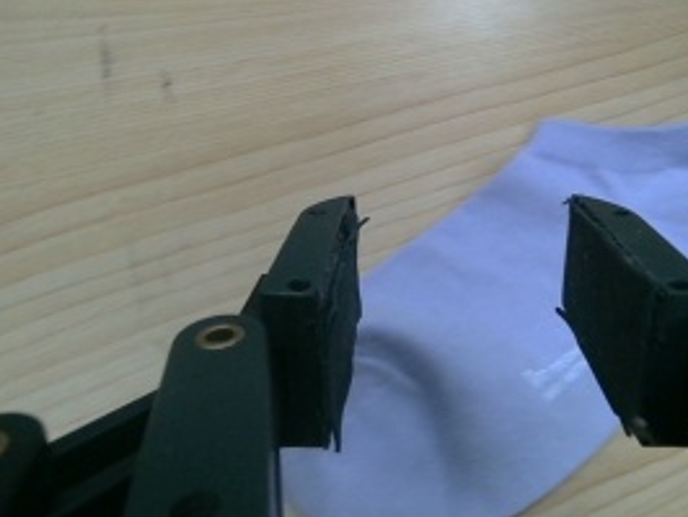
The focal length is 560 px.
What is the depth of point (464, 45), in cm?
23.4
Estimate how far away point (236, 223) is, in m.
0.180
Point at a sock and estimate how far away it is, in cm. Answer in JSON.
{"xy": [477, 420], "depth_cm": 14.8}
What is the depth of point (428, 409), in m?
0.148
